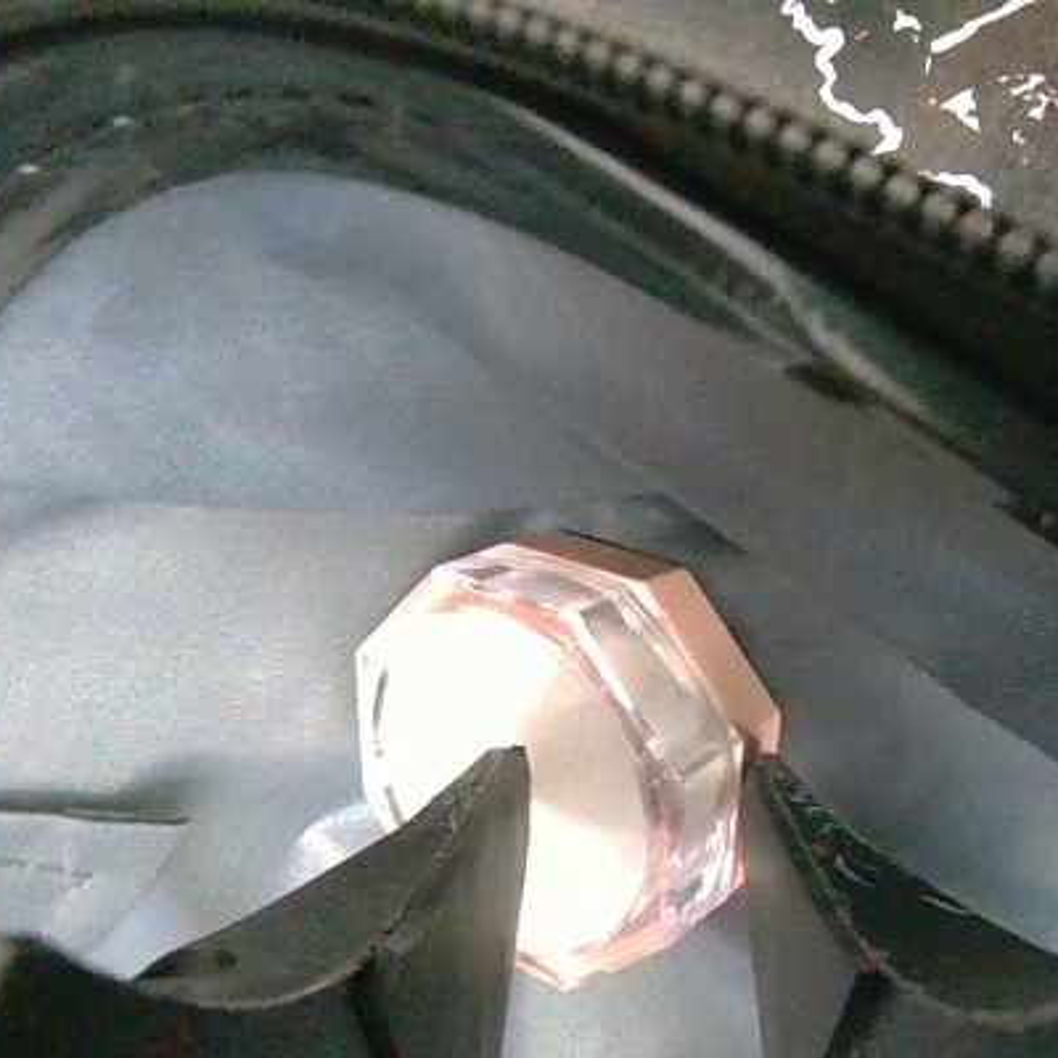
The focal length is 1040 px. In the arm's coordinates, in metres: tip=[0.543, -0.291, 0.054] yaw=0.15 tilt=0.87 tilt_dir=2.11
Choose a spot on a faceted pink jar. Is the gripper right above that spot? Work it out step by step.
Faceted pink jar: pixel (564, 702)
Where the gripper would land: (633, 778)
Gap right in the image ≈ -0.006 m
Gap up in the image ≈ 0.011 m
Image right, in the arm's axes = (cos(yaw), sin(yaw)) = (cos(0.15), sin(0.15)) = (0.989, 0.149)
Image up, in the arm's axes = (-sin(yaw), cos(yaw)) = (-0.149, 0.989)
Move = gap right · image right + gap up · image up = -0.006 · (0.989, 0.149) + 0.011 · (-0.149, 0.989) = (-0.008, 0.010) m
Target = tip + move = (0.543, -0.291) + (-0.008, 0.010) = (0.535, -0.281) m
Length of the move = √((-0.008)² + 0.010²) = 0.013 m
Lined up (within 0.02 m)? 0.013 < 0.02, so yes
